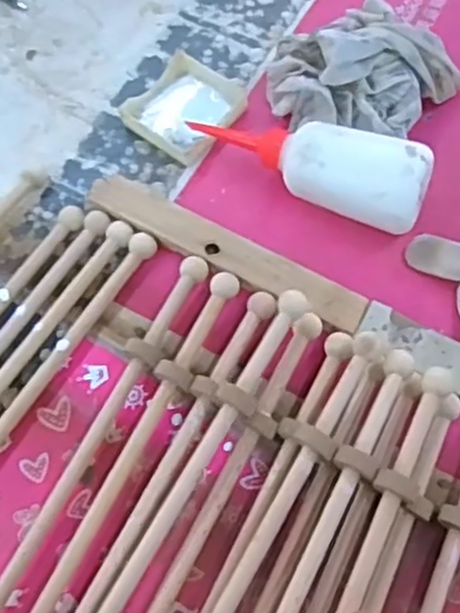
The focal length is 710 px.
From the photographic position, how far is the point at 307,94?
519 mm

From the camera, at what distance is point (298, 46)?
523 millimetres

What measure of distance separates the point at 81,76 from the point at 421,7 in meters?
0.29

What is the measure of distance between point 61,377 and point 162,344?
0.225 feet

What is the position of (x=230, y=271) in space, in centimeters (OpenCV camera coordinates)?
(0.1, -2.4, 48.2)

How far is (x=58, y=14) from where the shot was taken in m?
0.60

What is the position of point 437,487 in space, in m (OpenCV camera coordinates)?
(0.125, 0.109, 0.431)

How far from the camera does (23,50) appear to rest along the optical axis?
592mm

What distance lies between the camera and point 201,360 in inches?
18.74

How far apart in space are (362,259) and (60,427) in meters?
0.23

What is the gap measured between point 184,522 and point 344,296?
0.560ft

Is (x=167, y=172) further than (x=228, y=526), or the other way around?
(x=167, y=172)

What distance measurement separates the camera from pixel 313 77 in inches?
20.24

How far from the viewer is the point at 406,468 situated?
15.76 inches

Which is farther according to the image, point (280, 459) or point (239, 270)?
point (239, 270)

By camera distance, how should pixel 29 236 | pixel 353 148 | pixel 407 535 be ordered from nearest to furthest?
pixel 407 535 < pixel 353 148 < pixel 29 236

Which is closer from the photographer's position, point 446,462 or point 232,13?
point 446,462

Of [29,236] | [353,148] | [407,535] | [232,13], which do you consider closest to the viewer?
[407,535]

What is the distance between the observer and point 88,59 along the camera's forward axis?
58.5 cm

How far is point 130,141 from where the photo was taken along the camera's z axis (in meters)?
0.55

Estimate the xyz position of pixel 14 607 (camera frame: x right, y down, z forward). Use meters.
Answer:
(-0.121, 0.169, 0.427)

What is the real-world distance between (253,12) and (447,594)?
467 mm

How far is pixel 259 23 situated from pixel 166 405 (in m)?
0.34
